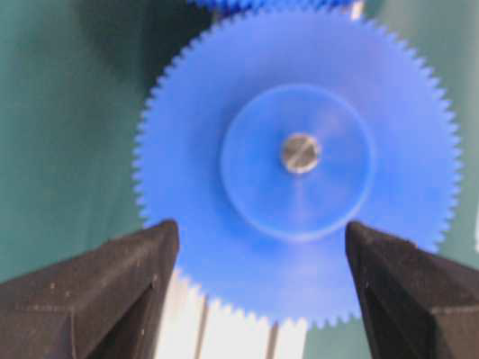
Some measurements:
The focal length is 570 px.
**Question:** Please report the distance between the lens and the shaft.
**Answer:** 19.7cm.

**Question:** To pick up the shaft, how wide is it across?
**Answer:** 1.3cm.

